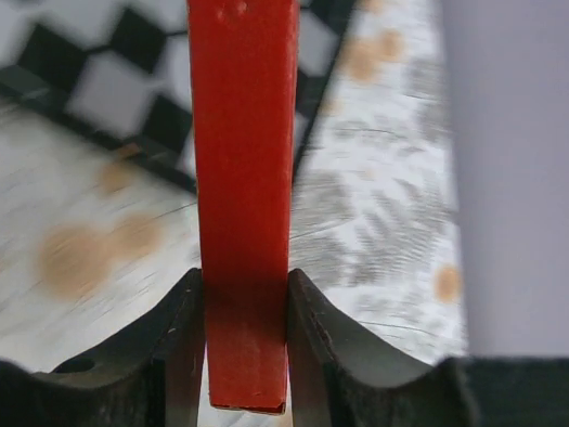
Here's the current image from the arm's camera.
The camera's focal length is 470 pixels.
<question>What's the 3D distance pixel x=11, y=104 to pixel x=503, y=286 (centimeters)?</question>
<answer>Approx. 46.0 centimeters</answer>
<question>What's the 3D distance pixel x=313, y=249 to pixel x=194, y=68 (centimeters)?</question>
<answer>Approx. 28.3 centimeters</answer>
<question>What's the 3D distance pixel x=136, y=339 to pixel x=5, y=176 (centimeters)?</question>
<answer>Approx. 20.4 centimeters</answer>
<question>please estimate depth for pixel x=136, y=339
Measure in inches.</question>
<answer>Approx. 3.4 inches</answer>
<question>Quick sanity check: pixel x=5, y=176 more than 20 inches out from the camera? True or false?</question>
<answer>False</answer>
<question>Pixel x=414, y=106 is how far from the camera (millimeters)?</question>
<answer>Approx. 450 millimeters</answer>
